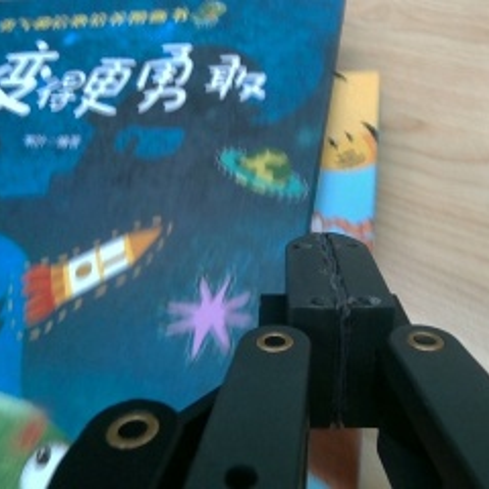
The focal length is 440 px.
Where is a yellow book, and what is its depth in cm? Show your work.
Position in the image: (349, 153)
Opposite edges: (322, 155), (375, 160)
Apparent size = sqrt((375 - 322)^2 + (160 - 155)^2) = 53 px
Actual size: about 1.7 cm
Depth = focal length * actual size / apparent size = 440 * 1.7 / 53 = 14.1 cm
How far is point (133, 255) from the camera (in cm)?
12.1
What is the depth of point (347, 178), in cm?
13.7
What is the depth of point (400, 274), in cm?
14.2
